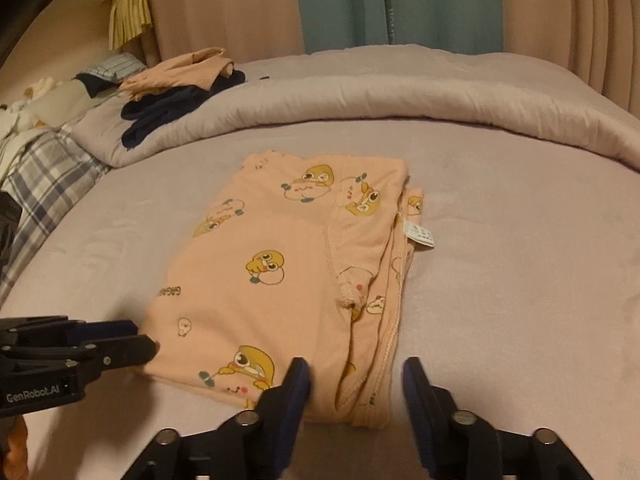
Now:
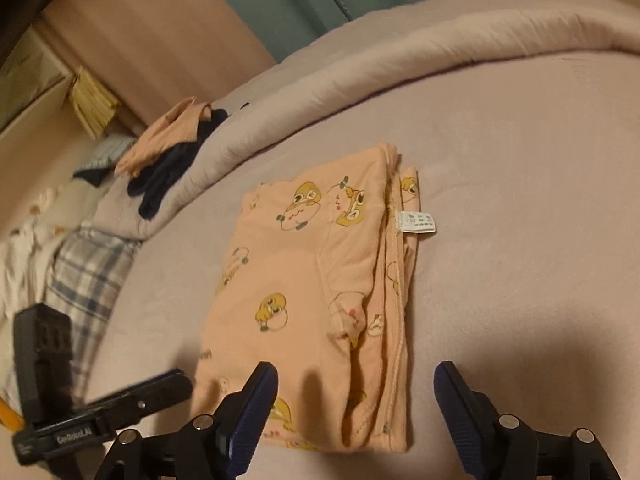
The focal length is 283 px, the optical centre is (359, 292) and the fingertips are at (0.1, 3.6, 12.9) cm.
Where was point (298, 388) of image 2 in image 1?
[286, 346]
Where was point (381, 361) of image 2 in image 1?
[376, 339]
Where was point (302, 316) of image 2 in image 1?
[301, 279]
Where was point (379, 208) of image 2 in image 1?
[394, 209]
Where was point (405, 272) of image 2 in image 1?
[404, 270]
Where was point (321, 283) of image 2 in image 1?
[330, 253]
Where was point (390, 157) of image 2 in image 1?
[407, 174]
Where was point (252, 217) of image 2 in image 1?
[255, 176]
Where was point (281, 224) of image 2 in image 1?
[285, 192]
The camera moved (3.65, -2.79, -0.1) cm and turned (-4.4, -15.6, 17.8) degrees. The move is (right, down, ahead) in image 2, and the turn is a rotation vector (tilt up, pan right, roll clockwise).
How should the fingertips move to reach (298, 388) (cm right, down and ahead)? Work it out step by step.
Match in image 1: (286, 346)
Lens distortion: small
Without the rotation = (286, 346) rotated by (4.4, 15.6, -17.8) degrees = (380, 330)
Shift in x = 380 − 298 = 82 px
Pixels from centre = 380 − 359 = 21 px
Depth = (focal length × move right − pixels from centre × move ahead) ÷ shift = (283 × 3.65 − 21 × (-0.1)) ÷ 82 = (1032.95 − (-2.1)) ÷ 82 = 1035.05 ÷ 82 = 12.6 cm
Right of the camera ≈ -2.8 cm
Down from the camera ≈ 4.5 cm
Offset = (right, down, depth) − fingertips = (-2.8, 4.5, 12.6) − (0.1, 3.6, 12.9) = (-2.9, 0.9, -0.3) cm
Between the fingers? maybe
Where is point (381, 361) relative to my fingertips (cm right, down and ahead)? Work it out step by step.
Match in image 1: (376, 339)
Lens distortion: small
Without the rotation = (376, 339) rotated by (4.4, 15.6, -17.8) degrees = (466, 299)
Shift in x = 466 − 381 = 85 px
Pixels from centre = 466 − 359 = 107 px
Depth = (focal length × move right − pixels from centre × move ahead) ÷ shift = (283 × 3.65 − 107 × (-0.1)) ÷ 85 = (1032.95 − (-10.7)) ÷ 85 = 1043.65 ÷ 85 = 12.3 cm
Right of the camera = (x − centre x) × depth ÷ focal length = (381 − 359) × 12.3 ÷ 283 = 1.0 cm
Down from the camera = (y − centre y) × depth ÷ focal length = (361 − 292) × 12.3 ÷ 283 = 3.0 cm
Offset = (right, down, depth) − fingertips = (1.0, 3.0, 12.3) − (0.1, 3.6, 12.9) = (0.9, -0.6, -0.6) cm
Between the fingers? yes
